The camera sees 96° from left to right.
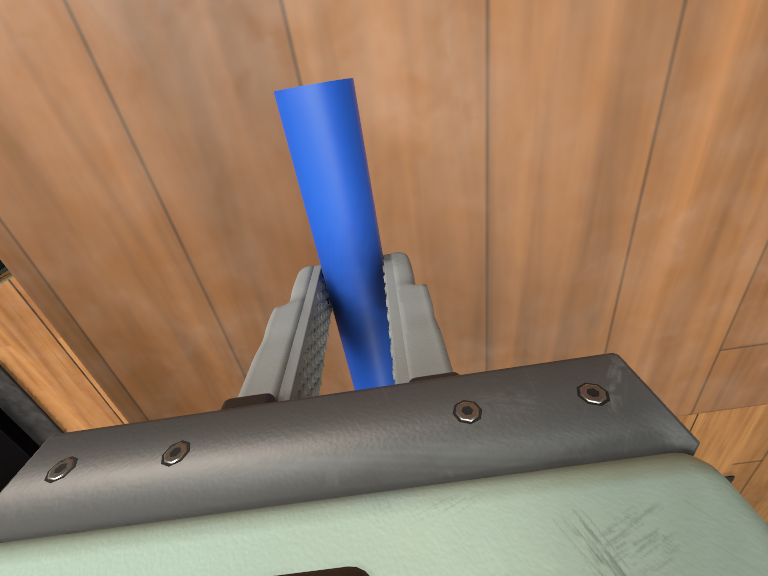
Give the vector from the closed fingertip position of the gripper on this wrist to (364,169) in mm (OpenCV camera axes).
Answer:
(5, -37, -32)

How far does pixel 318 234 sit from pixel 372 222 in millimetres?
20

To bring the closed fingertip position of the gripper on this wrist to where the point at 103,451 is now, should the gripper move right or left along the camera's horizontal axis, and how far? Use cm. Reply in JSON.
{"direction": "left", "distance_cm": 3.9}

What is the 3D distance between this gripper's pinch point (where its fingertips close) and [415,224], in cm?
13.5

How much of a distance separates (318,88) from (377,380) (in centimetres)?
11.8

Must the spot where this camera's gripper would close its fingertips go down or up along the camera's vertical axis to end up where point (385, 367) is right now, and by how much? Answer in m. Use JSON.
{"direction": "down", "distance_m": 0.040}

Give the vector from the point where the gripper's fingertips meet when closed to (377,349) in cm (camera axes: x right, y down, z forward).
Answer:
(0.9, 3.1, 0.0)

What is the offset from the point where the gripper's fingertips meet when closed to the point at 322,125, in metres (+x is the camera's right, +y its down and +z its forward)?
(-0.007, -0.046, -0.046)

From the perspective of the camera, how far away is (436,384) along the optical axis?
0.064 meters

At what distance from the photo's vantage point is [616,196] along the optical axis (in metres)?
0.271

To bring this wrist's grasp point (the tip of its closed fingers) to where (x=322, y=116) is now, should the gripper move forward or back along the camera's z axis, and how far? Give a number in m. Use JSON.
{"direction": "back", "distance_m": 0.047}

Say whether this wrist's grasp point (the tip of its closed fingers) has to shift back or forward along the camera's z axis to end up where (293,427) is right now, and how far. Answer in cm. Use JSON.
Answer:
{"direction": "back", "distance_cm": 9.1}

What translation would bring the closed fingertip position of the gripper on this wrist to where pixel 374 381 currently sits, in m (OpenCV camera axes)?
(0.007, 0.047, 0.008)

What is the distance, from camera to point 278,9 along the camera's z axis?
0.204m

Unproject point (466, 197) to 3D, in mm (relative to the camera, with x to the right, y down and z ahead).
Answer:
(63, -69, 265)

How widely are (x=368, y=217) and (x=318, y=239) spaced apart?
0.020 m

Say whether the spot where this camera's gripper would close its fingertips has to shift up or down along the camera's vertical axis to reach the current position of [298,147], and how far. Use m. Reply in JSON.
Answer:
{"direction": "up", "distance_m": 0.041}

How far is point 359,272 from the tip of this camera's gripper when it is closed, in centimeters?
2.0

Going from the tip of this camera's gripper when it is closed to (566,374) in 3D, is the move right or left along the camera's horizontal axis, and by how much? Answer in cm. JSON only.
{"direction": "right", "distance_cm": 4.4}

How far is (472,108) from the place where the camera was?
9.25 inches
